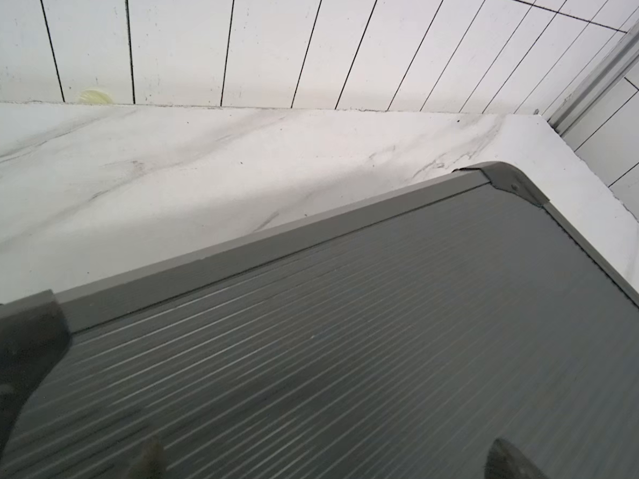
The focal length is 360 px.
Of the point at (314, 81) and the lid near (367, 363), the more remote from the camera is the point at (314, 81).
Relative to the camera, the point at (396, 399) sits at a depth of 12.9 centimetres.
The scene depth at the point at (148, 52) is 28.5 centimetres.
From the lens, the point at (580, 353) is about 17.5 centimetres away.
The actual distance between the lid near (367, 363) and the point at (105, 350) is close to 8.7 centimetres.
Along the camera's viewing axis, the point at (632, 257) is 44.7 centimetres out.
Straight-line distance, the point at (580, 353) to the point at (632, 257): 37.3 centimetres.
